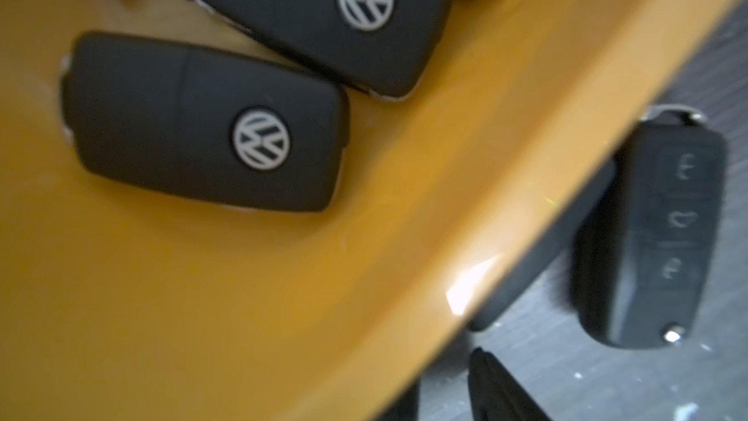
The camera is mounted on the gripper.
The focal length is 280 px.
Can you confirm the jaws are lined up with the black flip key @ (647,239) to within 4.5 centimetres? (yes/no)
no
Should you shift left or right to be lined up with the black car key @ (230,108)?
left
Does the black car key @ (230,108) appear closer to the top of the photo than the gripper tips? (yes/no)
yes
